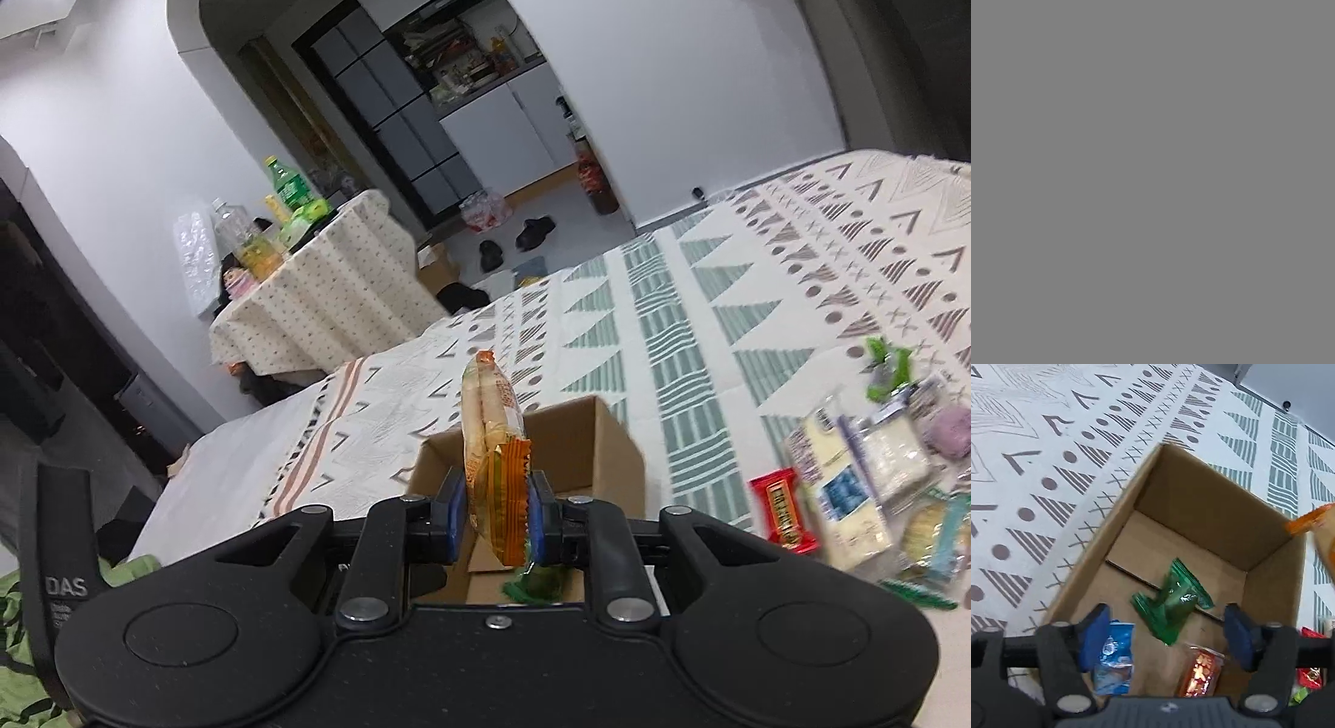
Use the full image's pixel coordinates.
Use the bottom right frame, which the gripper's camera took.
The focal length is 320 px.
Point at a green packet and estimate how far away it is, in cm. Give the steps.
Location: (1172, 601)
Edges: (1146, 625), (1197, 581)
Apparent size = √((1197 − 1146)² + (625 − 581)²) = 67 px
Real size ≈ 5.9 cm
Depth = focal length × real size ÷ apparent size = 320 × 5.9 ÷ 67 = 28.2 cm
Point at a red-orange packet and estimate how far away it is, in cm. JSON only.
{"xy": [1202, 671], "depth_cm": 23.6}
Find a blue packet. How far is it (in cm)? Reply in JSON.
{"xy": [1113, 658], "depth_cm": 20.9}
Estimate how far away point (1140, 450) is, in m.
0.389
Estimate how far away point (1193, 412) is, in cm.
48.2
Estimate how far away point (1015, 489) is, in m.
0.291
